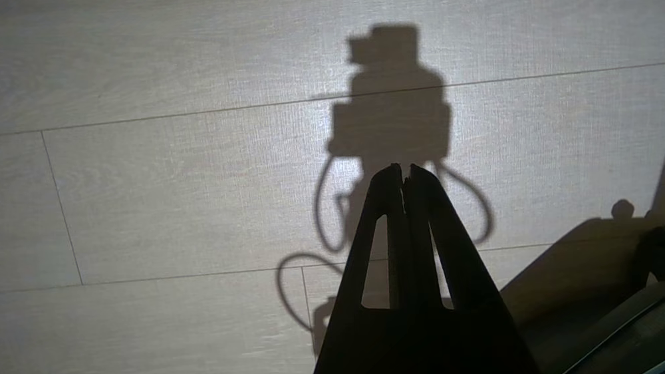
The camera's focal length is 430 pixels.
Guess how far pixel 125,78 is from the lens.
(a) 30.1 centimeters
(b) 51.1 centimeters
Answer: (b) 51.1 centimeters
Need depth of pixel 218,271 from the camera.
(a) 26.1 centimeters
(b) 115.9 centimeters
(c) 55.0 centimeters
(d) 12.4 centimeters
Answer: (c) 55.0 centimeters
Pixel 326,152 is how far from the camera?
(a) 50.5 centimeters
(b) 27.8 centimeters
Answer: (a) 50.5 centimeters
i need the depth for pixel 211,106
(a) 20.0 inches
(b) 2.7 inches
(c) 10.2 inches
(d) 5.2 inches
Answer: (a) 20.0 inches
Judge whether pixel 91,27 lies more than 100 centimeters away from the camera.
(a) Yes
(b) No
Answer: (b) No
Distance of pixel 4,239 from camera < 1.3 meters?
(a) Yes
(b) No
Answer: (a) Yes
